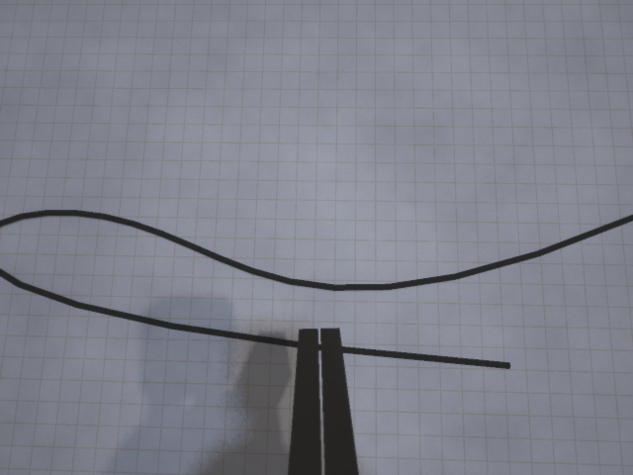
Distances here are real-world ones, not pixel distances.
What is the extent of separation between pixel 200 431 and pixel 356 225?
13.0 centimetres

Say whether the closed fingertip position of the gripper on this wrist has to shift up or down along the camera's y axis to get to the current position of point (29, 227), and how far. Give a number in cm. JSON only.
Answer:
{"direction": "up", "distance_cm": 4.4}

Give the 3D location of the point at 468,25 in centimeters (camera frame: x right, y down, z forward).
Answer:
(8.7, -12.1, 22.3)

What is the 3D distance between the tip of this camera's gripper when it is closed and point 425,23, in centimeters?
20.3

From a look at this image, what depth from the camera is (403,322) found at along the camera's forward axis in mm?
198

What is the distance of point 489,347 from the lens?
195 millimetres

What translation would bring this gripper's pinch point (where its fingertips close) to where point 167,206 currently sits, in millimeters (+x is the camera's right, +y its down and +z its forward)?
(-82, -55, 94)

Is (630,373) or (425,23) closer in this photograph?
(630,373)

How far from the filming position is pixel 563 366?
0.19 metres

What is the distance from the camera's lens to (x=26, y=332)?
20.2 centimetres

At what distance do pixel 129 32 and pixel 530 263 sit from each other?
259mm

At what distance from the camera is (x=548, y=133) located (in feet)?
0.69

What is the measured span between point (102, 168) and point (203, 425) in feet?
0.48

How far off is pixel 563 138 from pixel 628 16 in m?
0.08

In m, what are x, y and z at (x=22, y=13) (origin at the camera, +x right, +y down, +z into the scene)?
(-0.175, -0.133, 0.231)

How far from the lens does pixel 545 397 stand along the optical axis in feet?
0.63

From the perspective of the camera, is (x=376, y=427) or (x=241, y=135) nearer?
(x=376, y=427)

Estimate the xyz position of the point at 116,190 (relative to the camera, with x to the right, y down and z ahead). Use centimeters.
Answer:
(-11.0, -2.6, 21.3)

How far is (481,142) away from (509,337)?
104 mm

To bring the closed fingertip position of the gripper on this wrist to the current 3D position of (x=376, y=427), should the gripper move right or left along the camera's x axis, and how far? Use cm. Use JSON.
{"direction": "right", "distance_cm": 2.8}

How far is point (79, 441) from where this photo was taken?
7.62 inches

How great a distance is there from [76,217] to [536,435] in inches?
10.28

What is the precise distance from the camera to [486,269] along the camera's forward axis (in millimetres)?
198

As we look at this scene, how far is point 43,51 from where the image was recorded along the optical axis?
22.7 centimetres
